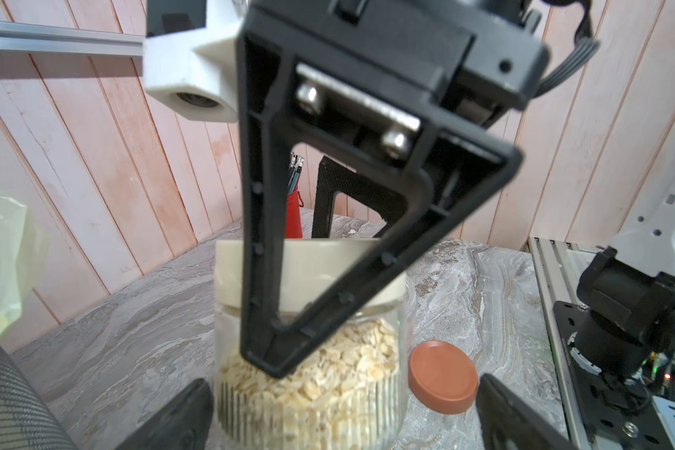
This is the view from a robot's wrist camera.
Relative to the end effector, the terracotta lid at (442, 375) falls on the right.
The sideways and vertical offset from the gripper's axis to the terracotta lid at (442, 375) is 11.7 cm to the right and 19.3 cm down.
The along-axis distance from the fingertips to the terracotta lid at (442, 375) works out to 15.0 cm.
